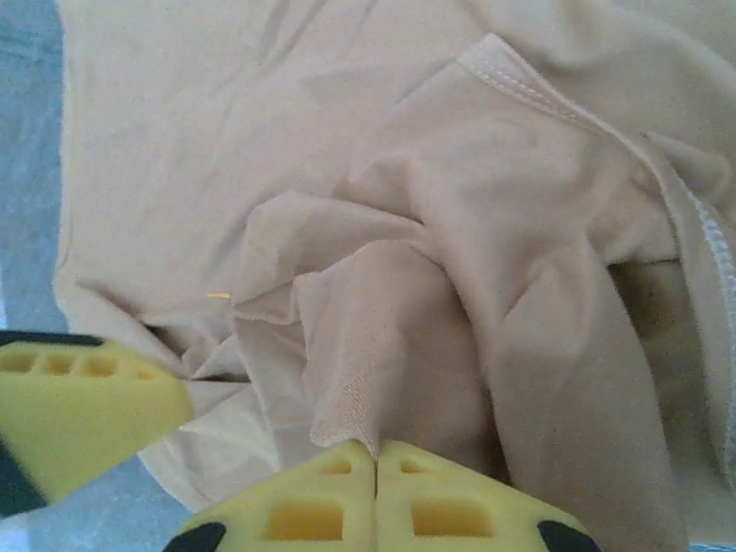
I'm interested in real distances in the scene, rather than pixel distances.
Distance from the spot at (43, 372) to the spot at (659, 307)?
18.0 cm
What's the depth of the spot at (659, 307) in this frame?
13.8 cm
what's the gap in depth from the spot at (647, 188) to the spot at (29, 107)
38.2 cm
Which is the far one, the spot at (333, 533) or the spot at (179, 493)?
The spot at (179, 493)
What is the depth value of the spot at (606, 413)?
11.5 cm
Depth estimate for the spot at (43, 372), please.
15.4 cm
